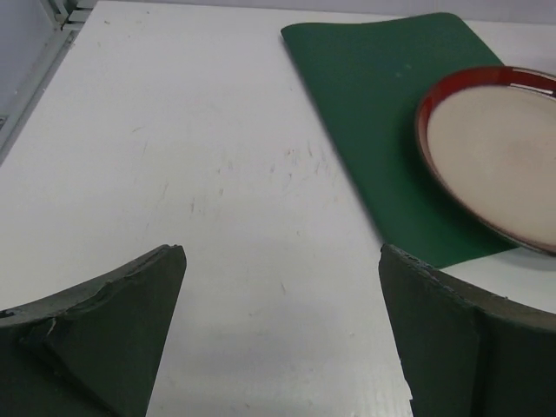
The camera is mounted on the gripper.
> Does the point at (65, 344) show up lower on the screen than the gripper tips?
yes
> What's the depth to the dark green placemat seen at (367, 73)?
349 millimeters
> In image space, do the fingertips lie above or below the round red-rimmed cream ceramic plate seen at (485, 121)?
below
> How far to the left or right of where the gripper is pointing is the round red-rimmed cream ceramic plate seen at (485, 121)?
186 millimeters right
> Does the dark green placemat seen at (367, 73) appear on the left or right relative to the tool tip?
right
